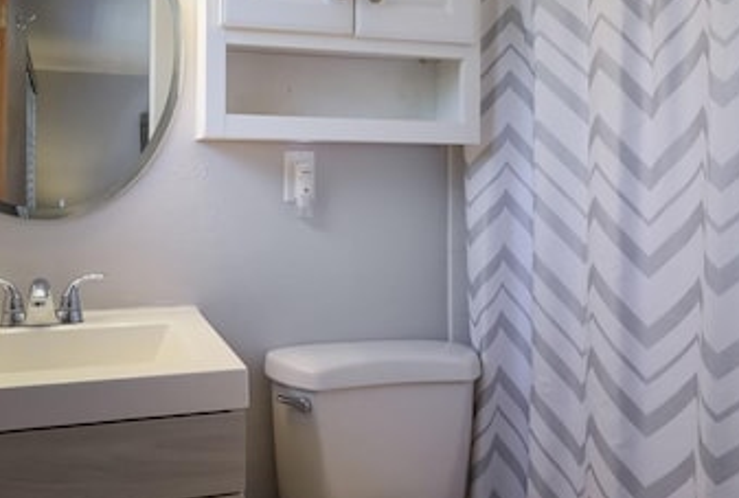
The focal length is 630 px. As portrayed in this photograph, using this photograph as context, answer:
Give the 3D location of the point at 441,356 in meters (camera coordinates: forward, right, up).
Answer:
(1.50, 0.15, -0.23)

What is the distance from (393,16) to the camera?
1360mm

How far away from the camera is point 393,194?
1609mm

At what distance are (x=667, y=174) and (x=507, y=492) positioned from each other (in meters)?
0.87

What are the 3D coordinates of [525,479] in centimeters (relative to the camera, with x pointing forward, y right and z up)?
(160, 34, -51)

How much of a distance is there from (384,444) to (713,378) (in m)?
0.65

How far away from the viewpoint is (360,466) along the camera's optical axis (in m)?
1.42

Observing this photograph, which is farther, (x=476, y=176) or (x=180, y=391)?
(x=476, y=176)

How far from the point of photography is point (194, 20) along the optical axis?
1.35 metres

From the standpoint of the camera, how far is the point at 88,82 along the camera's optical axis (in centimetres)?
129

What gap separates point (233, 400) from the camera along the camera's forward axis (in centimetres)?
105

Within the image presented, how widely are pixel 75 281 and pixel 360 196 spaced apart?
70 centimetres

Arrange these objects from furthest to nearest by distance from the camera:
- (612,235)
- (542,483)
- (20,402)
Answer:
(542,483), (612,235), (20,402)

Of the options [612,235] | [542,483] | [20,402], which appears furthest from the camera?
[542,483]

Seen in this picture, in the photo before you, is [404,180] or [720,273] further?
[404,180]

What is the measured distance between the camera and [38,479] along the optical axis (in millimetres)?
941

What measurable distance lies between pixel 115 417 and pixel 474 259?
0.96 m

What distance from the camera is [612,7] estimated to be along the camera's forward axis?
3.96 feet

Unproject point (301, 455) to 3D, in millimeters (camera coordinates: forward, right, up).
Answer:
(1412, -157, -434)

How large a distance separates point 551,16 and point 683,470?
89cm

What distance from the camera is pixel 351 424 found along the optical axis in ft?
4.62

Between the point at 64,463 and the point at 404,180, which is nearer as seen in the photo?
the point at 64,463

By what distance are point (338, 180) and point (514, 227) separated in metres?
0.43
